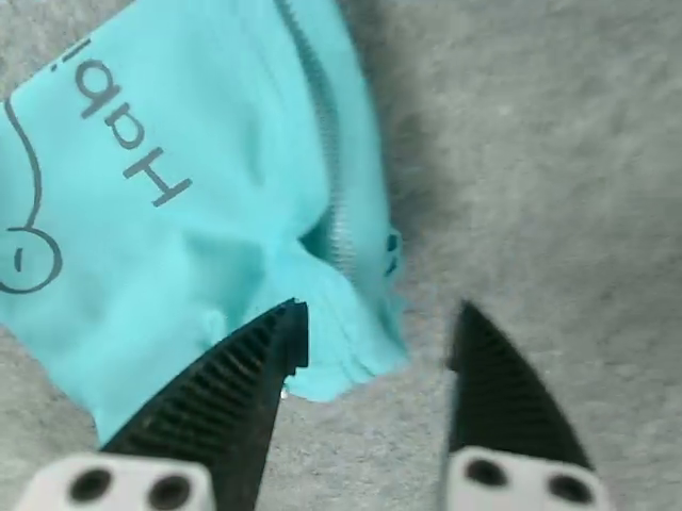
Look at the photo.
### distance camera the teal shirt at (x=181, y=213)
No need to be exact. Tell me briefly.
That's 184mm.

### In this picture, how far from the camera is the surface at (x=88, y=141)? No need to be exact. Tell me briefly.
176mm or so.

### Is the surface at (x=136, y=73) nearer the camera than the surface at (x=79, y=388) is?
Yes

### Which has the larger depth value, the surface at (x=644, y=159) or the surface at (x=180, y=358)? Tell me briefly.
My answer is the surface at (x=180, y=358).

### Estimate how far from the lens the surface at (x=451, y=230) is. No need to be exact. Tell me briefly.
185mm.

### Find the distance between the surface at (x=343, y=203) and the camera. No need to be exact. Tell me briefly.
Maybe 167mm.

